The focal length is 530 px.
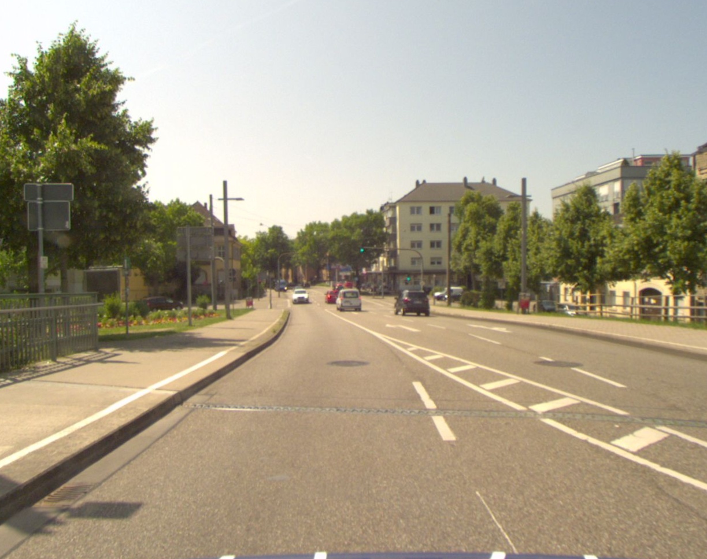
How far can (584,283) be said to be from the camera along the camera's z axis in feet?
90.7

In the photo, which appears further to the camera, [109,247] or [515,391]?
[109,247]

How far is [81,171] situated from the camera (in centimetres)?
1316

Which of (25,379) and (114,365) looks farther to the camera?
(114,365)

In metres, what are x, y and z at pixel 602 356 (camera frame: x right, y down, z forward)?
(5.58, 1.76, 12.29)

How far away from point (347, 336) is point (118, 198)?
8.36 meters

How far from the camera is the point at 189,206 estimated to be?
70.1 m

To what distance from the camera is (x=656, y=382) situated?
8920 millimetres

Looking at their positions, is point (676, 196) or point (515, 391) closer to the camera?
point (515, 391)

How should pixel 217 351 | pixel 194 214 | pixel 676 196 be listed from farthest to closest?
pixel 194 214, pixel 676 196, pixel 217 351

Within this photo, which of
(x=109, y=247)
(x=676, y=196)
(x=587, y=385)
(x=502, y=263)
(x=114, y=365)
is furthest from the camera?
(x=502, y=263)

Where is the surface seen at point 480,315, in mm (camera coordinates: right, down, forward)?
(7213, 2107, 30999)

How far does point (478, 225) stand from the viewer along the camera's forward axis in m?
50.7

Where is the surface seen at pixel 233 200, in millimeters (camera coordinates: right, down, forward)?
(-6599, -4267, 28376)

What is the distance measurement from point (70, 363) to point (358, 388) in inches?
239

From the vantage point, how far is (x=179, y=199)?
68.1 m

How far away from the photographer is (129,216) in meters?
13.9

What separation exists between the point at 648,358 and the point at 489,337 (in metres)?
5.28

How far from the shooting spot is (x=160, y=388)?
7970 millimetres

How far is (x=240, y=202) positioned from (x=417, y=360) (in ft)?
64.7

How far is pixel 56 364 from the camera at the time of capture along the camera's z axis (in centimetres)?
1047

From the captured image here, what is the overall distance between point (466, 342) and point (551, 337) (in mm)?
3923

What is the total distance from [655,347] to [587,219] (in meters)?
17.9
